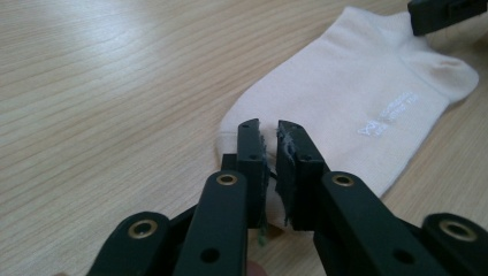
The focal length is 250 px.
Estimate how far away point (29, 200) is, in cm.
9.5
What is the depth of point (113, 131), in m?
0.116
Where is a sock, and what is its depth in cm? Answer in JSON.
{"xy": [366, 87], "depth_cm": 13.8}
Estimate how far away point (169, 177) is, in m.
0.108
